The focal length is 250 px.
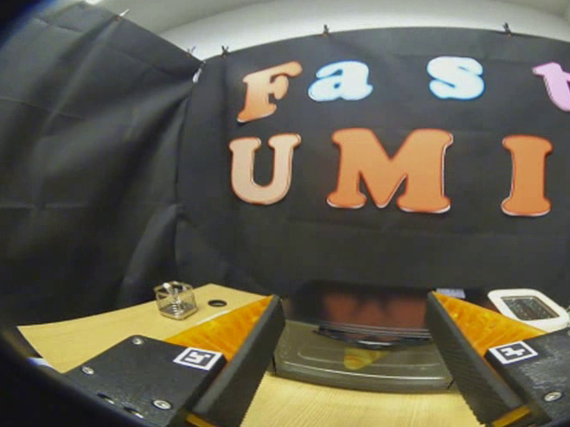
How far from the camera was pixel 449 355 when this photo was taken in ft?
0.25

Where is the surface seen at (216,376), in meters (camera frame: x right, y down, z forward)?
(-0.028, 0.059, 0.068)

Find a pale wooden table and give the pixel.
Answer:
(345, 419)

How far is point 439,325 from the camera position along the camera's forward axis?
9.7 centimetres

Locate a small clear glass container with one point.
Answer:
[176, 299]

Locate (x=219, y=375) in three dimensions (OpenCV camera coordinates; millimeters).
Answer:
(-27, 60, 69)

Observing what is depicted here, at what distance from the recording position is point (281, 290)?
93.6 centimetres

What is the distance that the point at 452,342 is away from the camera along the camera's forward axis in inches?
3.01

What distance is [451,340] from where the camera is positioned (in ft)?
0.26

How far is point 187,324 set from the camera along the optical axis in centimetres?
61.5

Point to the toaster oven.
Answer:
[361, 341]

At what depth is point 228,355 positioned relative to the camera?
0.08 metres

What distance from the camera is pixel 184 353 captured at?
0.242ft
